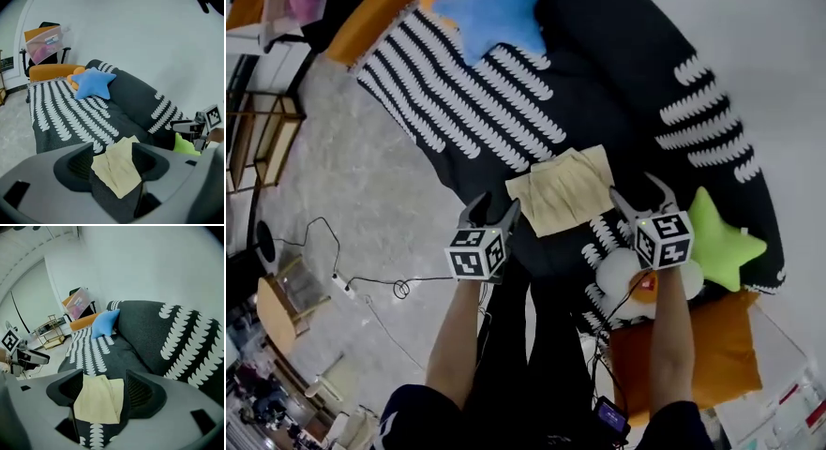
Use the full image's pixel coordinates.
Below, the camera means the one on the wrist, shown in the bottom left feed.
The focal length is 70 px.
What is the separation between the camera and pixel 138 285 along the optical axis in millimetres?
318

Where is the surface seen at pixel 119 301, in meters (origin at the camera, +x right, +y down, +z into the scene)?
(0.075, -0.334, 0.558)

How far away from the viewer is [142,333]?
0.327 meters

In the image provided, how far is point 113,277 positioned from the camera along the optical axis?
528 mm

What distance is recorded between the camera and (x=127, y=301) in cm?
45.9

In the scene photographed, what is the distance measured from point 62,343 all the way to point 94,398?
1729 millimetres

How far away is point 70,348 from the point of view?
0.557 m

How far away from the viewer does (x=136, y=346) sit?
392mm

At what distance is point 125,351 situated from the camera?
1.353 feet

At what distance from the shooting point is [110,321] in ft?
1.730

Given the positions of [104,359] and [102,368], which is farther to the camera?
[104,359]

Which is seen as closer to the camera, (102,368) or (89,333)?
(102,368)

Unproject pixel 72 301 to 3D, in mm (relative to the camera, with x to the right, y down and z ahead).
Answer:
(-642, -614, 899)

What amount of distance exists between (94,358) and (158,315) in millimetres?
411

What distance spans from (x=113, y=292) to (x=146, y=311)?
1.954 feet

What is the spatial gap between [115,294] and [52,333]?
1.779m

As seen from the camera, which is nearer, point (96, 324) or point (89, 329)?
point (96, 324)

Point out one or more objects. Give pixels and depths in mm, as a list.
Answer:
- shorts (96,399): 180 mm
